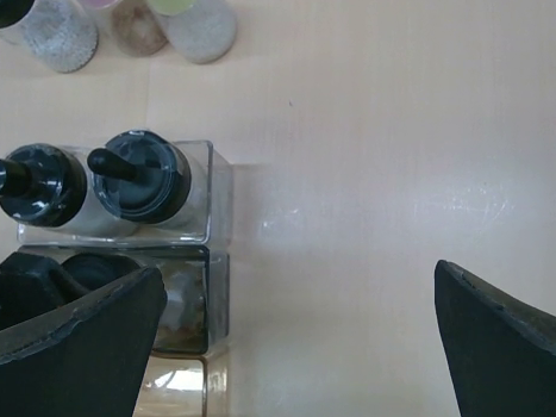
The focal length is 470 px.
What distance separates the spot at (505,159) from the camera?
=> That's 37.7 centimeters.
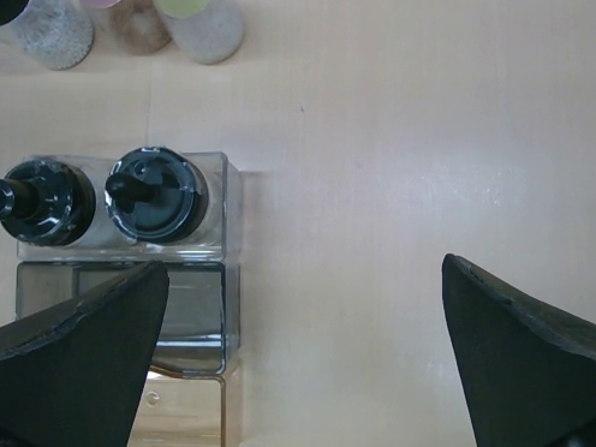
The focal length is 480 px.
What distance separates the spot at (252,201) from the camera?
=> That's 41.0 centimeters.
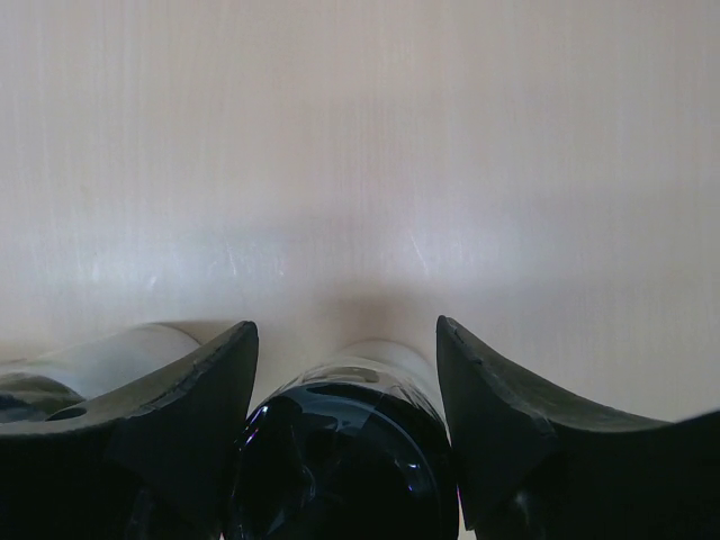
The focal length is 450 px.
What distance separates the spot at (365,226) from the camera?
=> That's 21.5 centimeters.
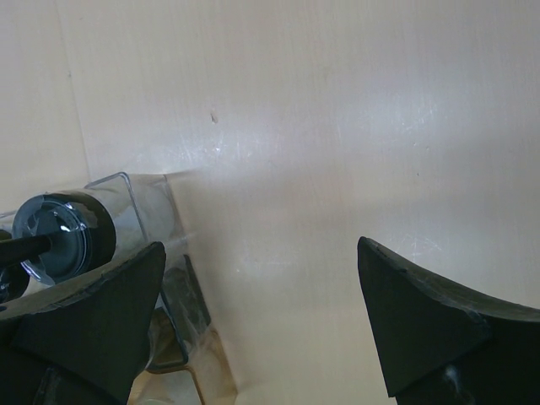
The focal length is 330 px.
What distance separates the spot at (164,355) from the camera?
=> That's 26.4 centimeters.
